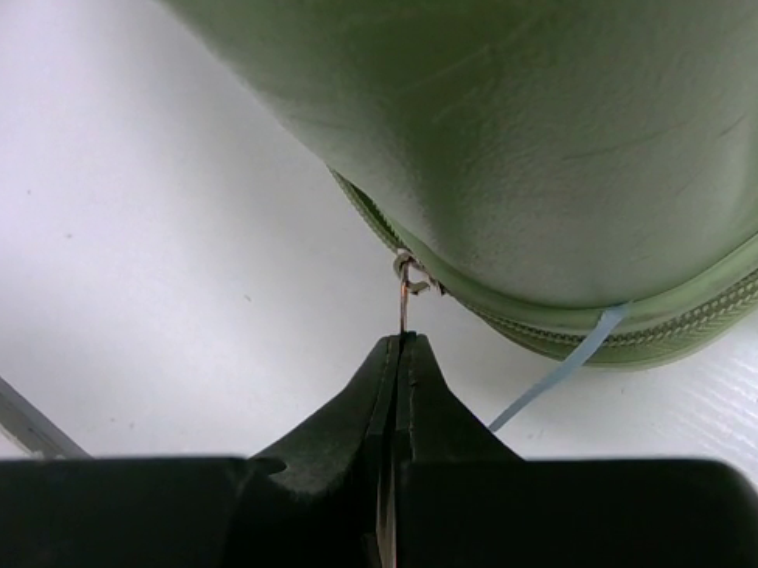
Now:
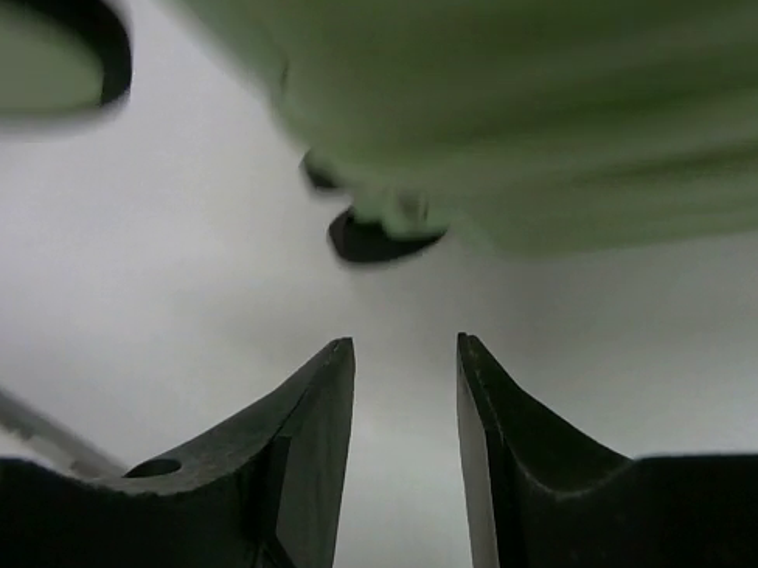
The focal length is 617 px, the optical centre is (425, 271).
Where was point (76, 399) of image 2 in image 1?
[140, 417]
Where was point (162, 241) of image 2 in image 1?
[256, 255]
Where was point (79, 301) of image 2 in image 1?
[153, 305]
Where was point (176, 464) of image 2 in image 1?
on the gripper
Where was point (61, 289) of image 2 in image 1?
[132, 285]
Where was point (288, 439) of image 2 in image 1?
on the gripper
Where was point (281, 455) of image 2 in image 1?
on the gripper
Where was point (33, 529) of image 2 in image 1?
on the gripper
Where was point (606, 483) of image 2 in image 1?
on the gripper
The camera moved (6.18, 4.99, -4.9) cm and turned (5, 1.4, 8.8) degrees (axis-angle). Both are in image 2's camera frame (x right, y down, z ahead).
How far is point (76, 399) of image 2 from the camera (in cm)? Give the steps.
Match in image 1: (140, 417)
Lens distortion: small
Without the rotation = (140, 417) rotated by (-5, -1.4, -8.8) degrees = (144, 522)
Parallax in y = 522 − 399 = 123 px
Pixels from centre = 522 − 271 = 251 px
Depth = (focal length × move down − pixels from centre × move ahead) ÷ parallax = (617 × 4.99 − 251 × (-4.9)) ÷ 123 = (3078.83 − (-1229.9)) ÷ 123 = 4308.73 ÷ 123 = 35.0 cm
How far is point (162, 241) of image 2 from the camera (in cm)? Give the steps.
Match in image 1: (256, 255)
Lens distortion: small
Without the rotation = (256, 255) rotated by (-5, -1.4, -8.8) degrees = (243, 336)
Parallax in y = 336 − 241 = 95 px
Pixels from centre = 336 − 271 = 65 px
Depth = (focal length × move down − pixels from centre × move ahead) ÷ parallax = (617 × 4.99 − 65 × (-4.9)) ÷ 95 = (3078.83 − (-318.5)) ÷ 95 = 3397.33 ÷ 95 = 35.8 cm
